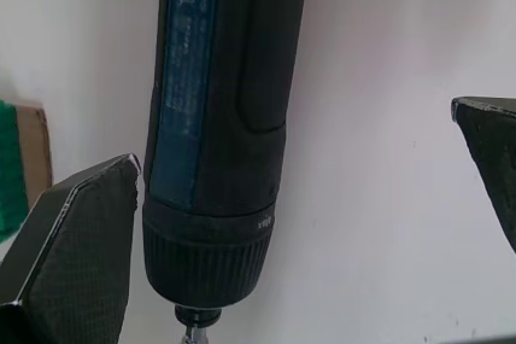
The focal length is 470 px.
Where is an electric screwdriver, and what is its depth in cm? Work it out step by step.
Location: (223, 74)
Edges: (154, 75), (290, 85)
Size in pixels = √((290 − 154)² + (85 − 75)²) = 136 px
Physical size ≈ 3.4 cm
Depth = focal length × physical size / size in pixels = 470 × 3.4 / 136 = 11.8 cm
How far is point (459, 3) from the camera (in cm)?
12.8
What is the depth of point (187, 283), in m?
0.126
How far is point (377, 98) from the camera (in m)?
0.139
